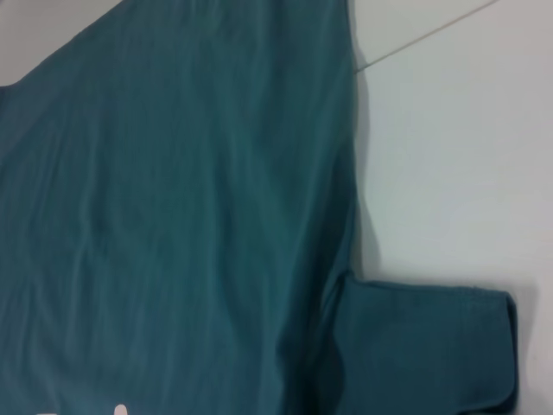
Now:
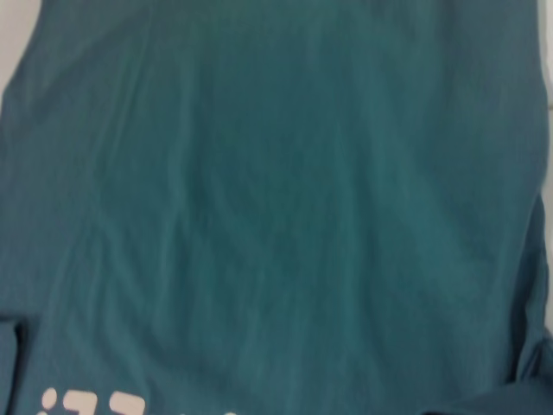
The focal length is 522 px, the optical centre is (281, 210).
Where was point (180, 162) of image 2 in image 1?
[87, 203]
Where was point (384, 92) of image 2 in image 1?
[233, 97]
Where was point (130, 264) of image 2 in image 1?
[49, 300]
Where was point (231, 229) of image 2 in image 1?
[123, 247]
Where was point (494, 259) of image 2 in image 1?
[308, 207]
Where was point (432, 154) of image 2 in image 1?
[267, 136]
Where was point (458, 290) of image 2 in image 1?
[284, 241]
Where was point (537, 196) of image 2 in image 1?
[341, 145]
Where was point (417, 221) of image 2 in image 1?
[256, 195]
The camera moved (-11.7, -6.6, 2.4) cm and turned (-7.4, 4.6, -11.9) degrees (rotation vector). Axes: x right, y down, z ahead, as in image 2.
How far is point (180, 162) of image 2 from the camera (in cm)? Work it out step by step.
Same point in image 1: (87, 203)
Lens distortion: small
Corrected for the turn = (87, 203) rotated by (7.4, -4.6, 11.9) degrees = (48, 88)
Shift in x = 48 - 180 = -132 px
Pixels from centre = 48 - 281 = -233 px
Depth = (focal length × move right - pixels from centre × move ahead) / shift = (522 × (-11.7) - (-233) × 2.4) / (-132) = (-6107.4 - (-559.2)) / (-132) = -5548.2 / (-132) = 42.0 cm
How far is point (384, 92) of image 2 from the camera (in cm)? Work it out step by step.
Same point in image 1: (233, 97)
Lens distortion: small
Corrected for the turn = (233, 97) rotated by (7.4, -4.6, 11.9) degrees = (221, 11)
Shift in x = 221 - 384 = -163 px
Pixels from centre = 221 - 281 = -60 px
Depth = (focal length × move right - pixels from centre × move ahead) / shift = (522 × (-11.7) - (-60) × 2.4) / (-163) = (-6107.4 - (-144)) / (-163) = -5963.4 / (-163) = 36.6 cm
